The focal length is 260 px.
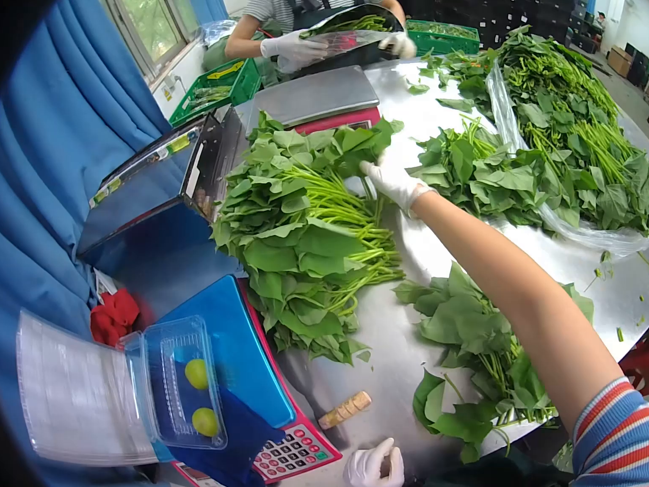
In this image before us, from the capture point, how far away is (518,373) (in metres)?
0.24

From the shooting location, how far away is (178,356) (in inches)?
12.48

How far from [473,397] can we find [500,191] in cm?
35.7

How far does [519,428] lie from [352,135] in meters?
0.54

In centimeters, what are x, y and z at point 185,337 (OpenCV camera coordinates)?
(-21.0, 13.3, 32.6)

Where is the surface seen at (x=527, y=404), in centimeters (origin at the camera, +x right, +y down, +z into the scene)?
(26.1, 21.9, 21.5)

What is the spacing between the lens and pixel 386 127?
40.9cm

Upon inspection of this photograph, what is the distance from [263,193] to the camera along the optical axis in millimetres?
337

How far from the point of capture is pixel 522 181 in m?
0.34

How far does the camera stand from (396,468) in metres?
0.24

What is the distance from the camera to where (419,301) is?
0.37 meters

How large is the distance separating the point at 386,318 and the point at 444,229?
0.17 m

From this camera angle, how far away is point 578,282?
302 mm

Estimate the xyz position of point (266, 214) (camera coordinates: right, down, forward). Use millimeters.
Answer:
(-77, -37, 338)

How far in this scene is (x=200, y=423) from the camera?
0.23 m

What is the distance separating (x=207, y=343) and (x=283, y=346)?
0.432ft

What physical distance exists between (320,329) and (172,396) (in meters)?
0.26
